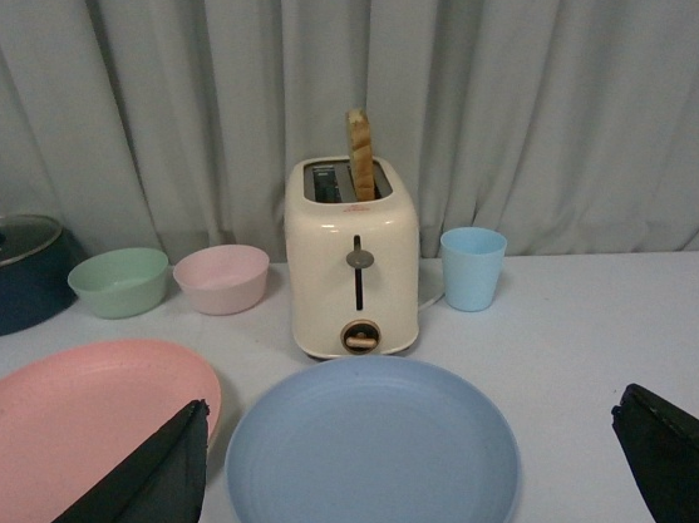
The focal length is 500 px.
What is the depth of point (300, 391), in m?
0.462
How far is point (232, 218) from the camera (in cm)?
66.3
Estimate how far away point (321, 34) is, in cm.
54.3
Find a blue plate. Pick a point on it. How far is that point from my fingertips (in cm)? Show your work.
Where the fingertips would meet: pixel (390, 403), depth ≈ 10.0 cm
Blue plate: pixel (373, 465), depth ≈ 40.2 cm
Ahead = object depth − fingertip depth = 40.2 − 10.0 = 30.2 cm
Right of the fingertips ≈ 1.0 cm
Down from the fingertips ≈ 11.9 cm
Total distance = √(ahead² + right² + down²) = √(30.2² + 1.0² + 11.9²) = 32.5 cm
